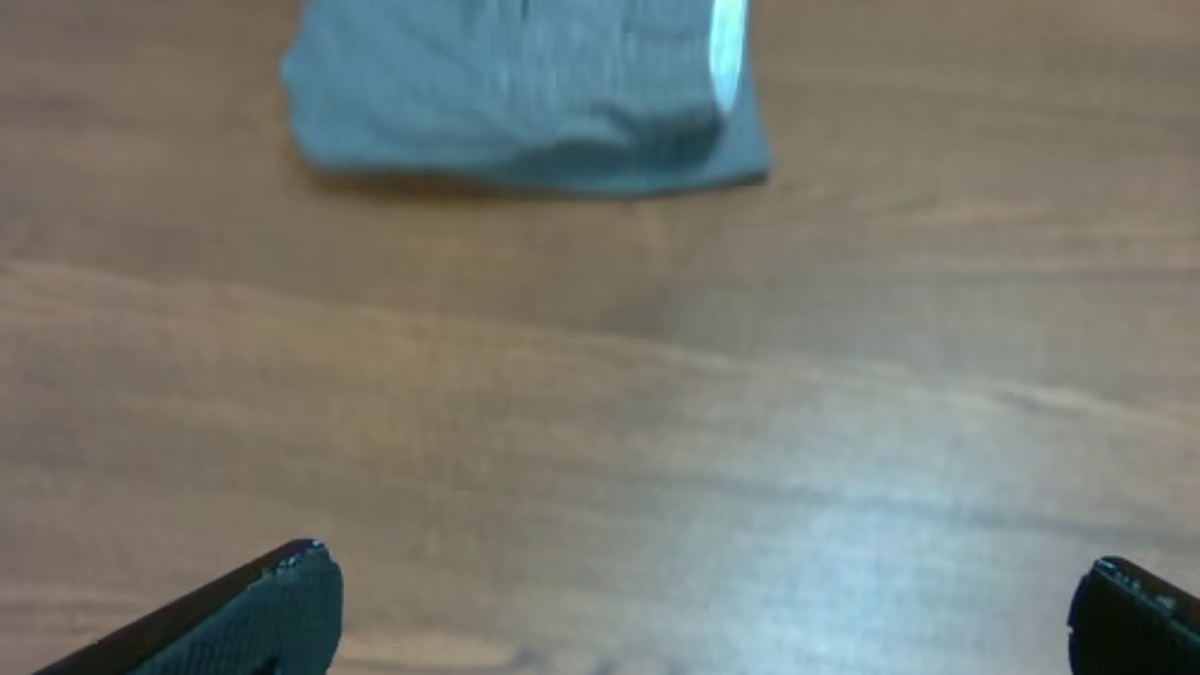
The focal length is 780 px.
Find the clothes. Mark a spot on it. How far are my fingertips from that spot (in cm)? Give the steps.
Where the fingertips would meet: at (704, 586), depth ≈ 9.5 cm
Clothes: at (518, 36), depth ≈ 42.6 cm
Ahead = object depth - fingertip depth = 42.6 - 9.5 = 33.1 cm
Right of the fingertips ≈ -10.5 cm
Down from the fingertips ≈ -18.6 cm
Total distance = √(ahead² + right² + down²) = √(33.1² + (-10.5)² + (-18.6)²) = 39.4 cm
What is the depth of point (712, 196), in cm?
47.3
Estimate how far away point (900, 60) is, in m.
0.53
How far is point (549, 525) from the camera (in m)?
0.38
